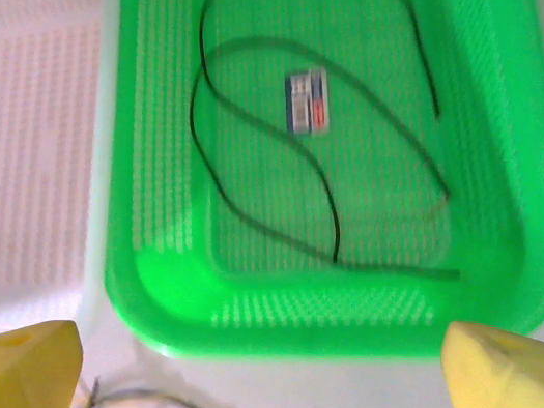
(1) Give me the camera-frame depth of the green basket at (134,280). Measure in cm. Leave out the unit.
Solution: 25.2
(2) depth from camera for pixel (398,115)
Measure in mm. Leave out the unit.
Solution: 322
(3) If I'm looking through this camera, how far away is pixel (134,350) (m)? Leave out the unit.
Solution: 0.340
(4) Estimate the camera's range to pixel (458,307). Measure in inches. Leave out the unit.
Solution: 8.9
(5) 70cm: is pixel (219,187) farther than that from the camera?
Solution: no
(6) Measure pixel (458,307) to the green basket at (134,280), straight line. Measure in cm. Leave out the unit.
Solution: 19.0
